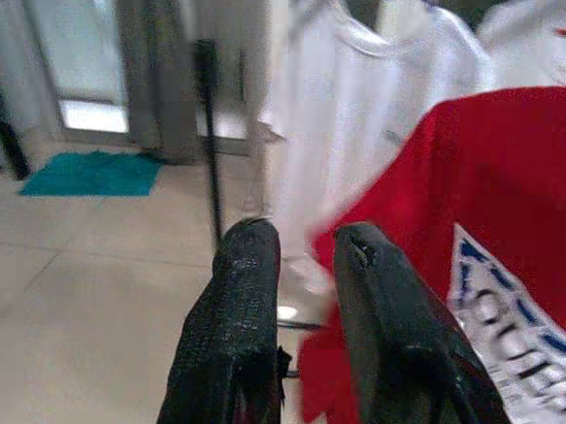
farther from camera: pixel (557, 348) or pixel (518, 36)? Answer in a sentence. Answer: Pixel (518, 36) is more distant.
pixel (324, 159) or pixel (449, 284) nearer to camera
Answer in a sentence. Answer: I'd say pixel (449, 284).
What's nearer the camera in this picture, pixel (335, 85) or pixel (440, 152)? Answer in a sentence. Answer: Pixel (440, 152) is in front.
How far away does pixel (306, 217) sit from the point where this was shot (mm)? Answer in a sentence. Answer: That's 738 mm.
Please give distance of pixel (306, 217) from pixel (324, 159). Answer in mm. Tell me briefly. Answer: Close to 132 mm.
how far away is pixel (518, 36) from pixel (449, 284)
Answer in mm. Answer in a sentence. Answer: I get 423 mm.
What's the as-the-crow-flies distance from pixel (440, 152) to pixel (557, 348) (mm)? Answer in a sentence. Answer: I get 174 mm.
